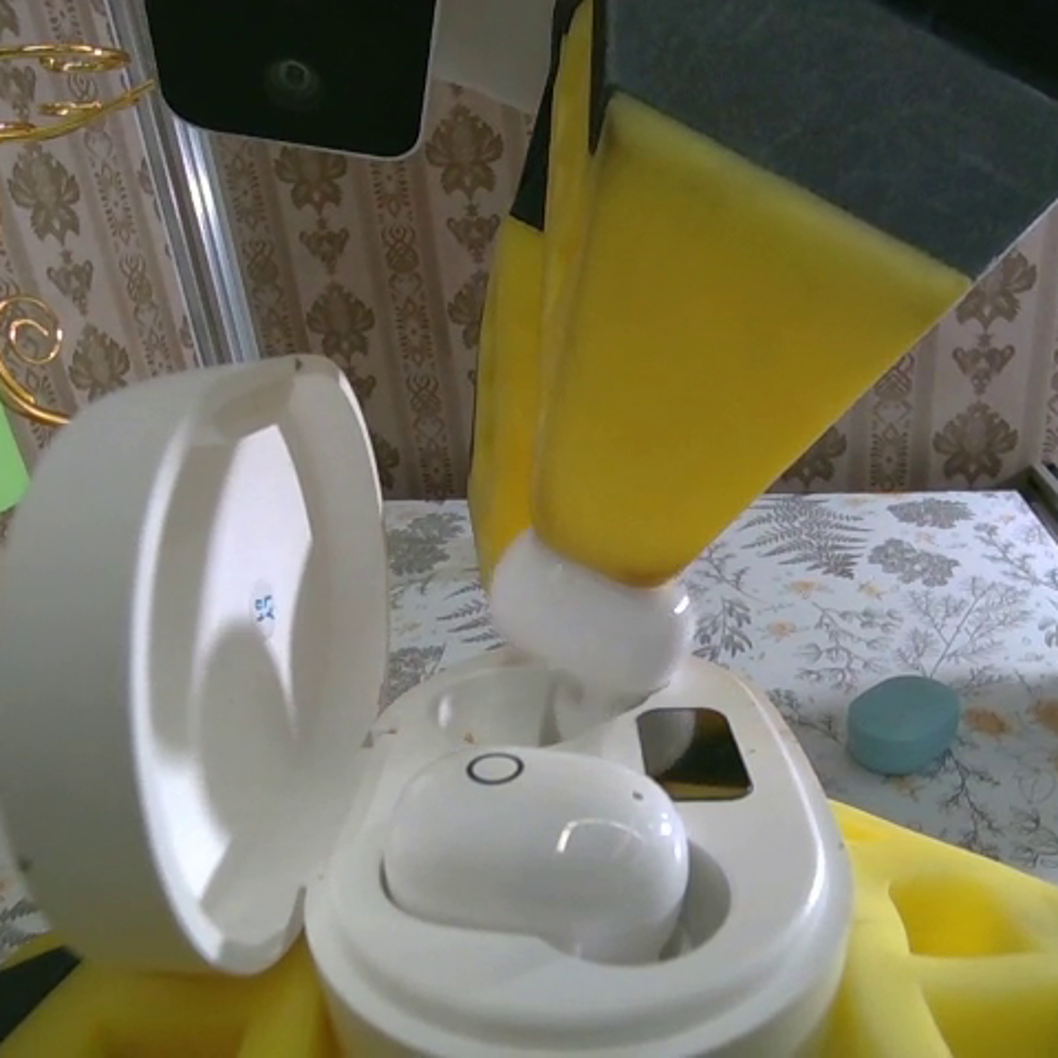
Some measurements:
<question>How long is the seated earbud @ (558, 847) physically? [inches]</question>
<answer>roughly 0.8 inches</answer>
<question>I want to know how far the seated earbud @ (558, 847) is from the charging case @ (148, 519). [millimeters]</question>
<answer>roughly 32 millimeters</answer>
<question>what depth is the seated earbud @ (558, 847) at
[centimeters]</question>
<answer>roughly 5.5 centimeters</answer>
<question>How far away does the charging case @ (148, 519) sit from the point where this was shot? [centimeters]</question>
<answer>roughly 4.4 centimeters</answer>
